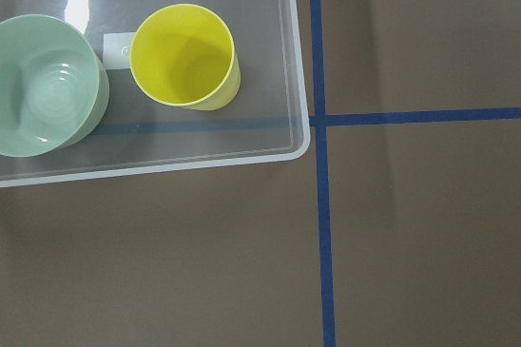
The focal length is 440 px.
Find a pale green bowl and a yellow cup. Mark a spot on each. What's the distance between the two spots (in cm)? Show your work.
Pale green bowl: pixel (43, 96), depth ≈ 40.3 cm
Yellow cup: pixel (185, 59), depth ≈ 39.4 cm
Difference in the image plane ≈ 13.7 cm
Depth difference = 40.3 - 39.4 = 0.9 cm
Straight-line distance = √(difference in the image plane² + depth difference²) = √(13.7² + 0.9²) = 13.7 cm
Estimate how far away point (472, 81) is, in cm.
39.6
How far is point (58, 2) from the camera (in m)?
0.417
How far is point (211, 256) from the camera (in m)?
0.381
